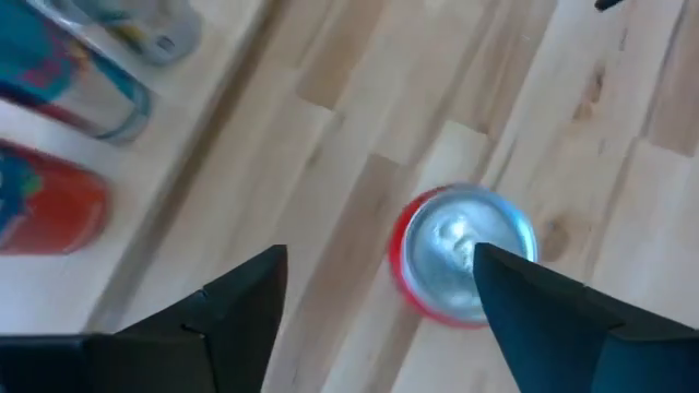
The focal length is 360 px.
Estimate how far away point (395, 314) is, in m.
0.257
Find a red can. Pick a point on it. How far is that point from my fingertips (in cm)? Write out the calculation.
Where the fingertips would meet: at (384, 261), depth: about 11.0 cm
Red can: at (55, 195), depth: about 20.0 cm
Forward = object depth - fingertip depth = 20.0 - 11.0 = 9.0 cm
Right of the fingertips: about -18.0 cm
Down from the fingertips: about -2.1 cm
Distance = sqrt(forward^2 + right^2 + down^2) = sqrt(9.0^2 + (-18.0)^2 + (-2.1)^2) = 20.2 cm
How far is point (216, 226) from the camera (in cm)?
28.0
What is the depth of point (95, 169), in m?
0.248
